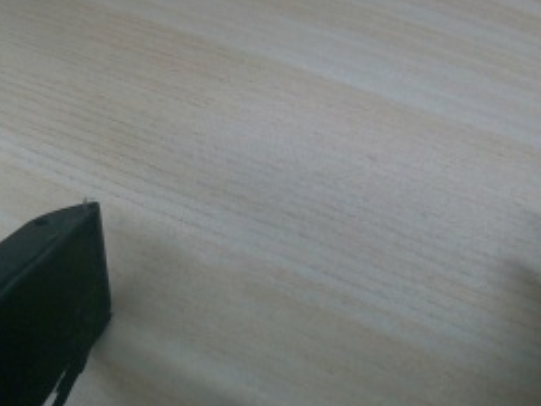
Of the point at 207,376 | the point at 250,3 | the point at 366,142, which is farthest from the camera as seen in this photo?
the point at 250,3

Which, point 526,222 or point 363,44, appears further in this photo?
point 363,44

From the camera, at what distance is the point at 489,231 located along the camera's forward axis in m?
0.10

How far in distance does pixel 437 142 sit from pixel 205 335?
70 millimetres

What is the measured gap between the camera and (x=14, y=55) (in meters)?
0.13

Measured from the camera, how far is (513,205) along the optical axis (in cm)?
10.5

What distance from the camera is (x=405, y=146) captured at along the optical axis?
0.11 meters

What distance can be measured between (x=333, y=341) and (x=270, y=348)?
1.3 centimetres

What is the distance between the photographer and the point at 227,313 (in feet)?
0.32

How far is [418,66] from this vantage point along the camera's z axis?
12.2cm

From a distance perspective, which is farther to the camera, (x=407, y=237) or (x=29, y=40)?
(x=29, y=40)

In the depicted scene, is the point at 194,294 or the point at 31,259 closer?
the point at 31,259

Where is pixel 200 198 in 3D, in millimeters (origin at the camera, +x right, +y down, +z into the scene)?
(-16, -1, 109)

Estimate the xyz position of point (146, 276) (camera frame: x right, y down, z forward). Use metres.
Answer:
(-0.026, 0.016, 0.102)

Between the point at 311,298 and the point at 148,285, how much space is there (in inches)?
1.35

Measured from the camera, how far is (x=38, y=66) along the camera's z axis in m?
0.13

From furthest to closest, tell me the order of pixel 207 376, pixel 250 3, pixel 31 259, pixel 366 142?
pixel 250 3 > pixel 366 142 > pixel 207 376 > pixel 31 259

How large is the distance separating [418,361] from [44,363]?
6.6 cm

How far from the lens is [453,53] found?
12.3 cm

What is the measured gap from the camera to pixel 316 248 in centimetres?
10.3

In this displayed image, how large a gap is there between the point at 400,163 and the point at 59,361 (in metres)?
0.08

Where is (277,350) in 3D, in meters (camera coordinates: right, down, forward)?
(0.001, 0.029, 0.094)
